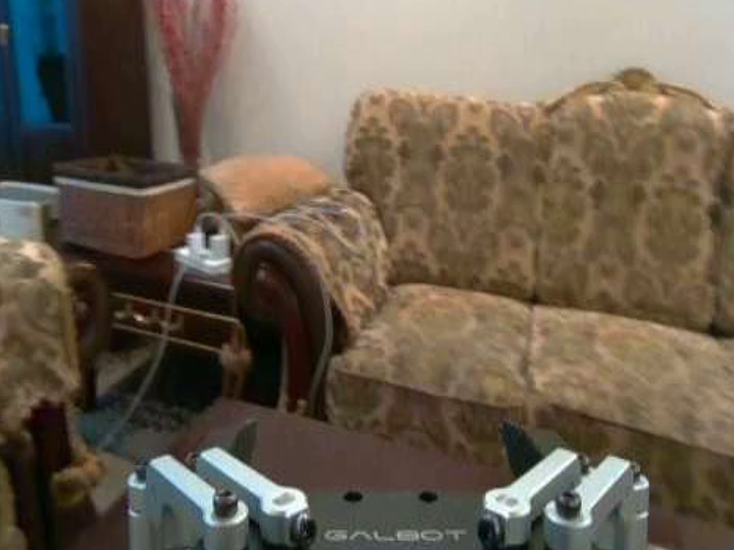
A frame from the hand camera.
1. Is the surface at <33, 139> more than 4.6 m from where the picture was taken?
no
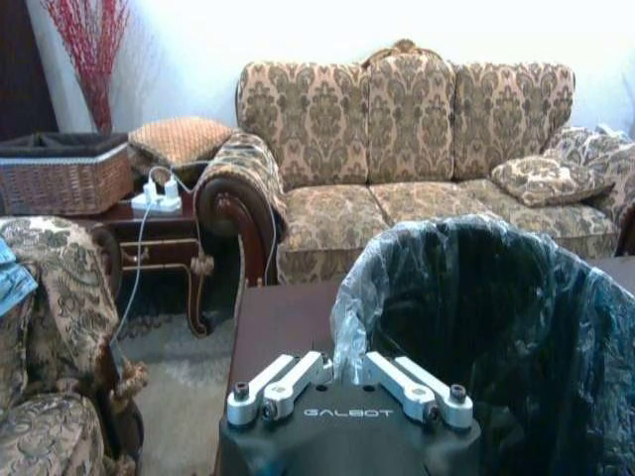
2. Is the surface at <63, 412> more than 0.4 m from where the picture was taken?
yes
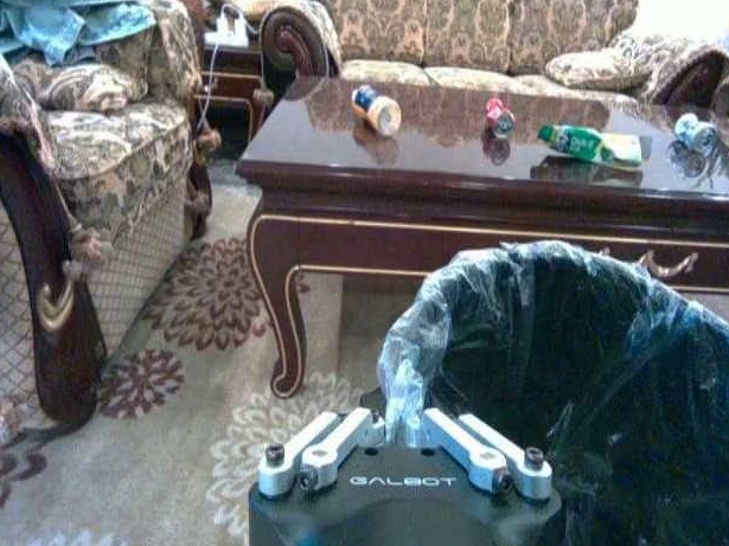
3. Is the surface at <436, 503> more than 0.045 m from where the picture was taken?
yes
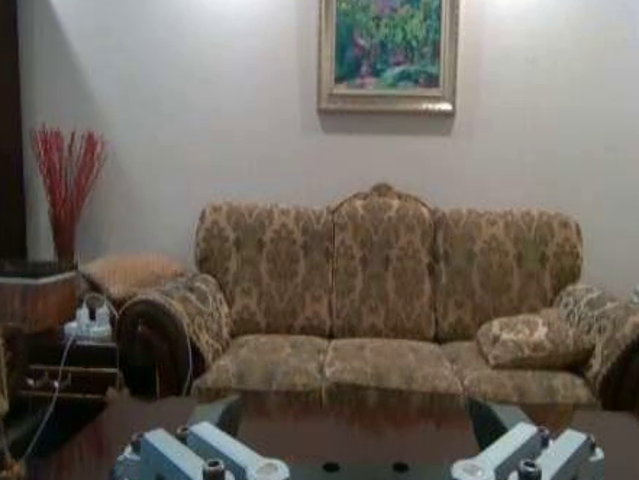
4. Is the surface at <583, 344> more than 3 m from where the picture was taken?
no
